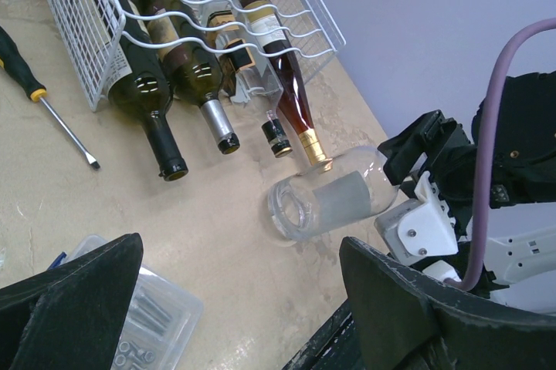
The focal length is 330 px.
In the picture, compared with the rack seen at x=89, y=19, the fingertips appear lower.
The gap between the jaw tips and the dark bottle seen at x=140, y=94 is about 28.4 cm.
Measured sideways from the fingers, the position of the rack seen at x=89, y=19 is 17.4 cm left.
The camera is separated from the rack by 35.9 cm.
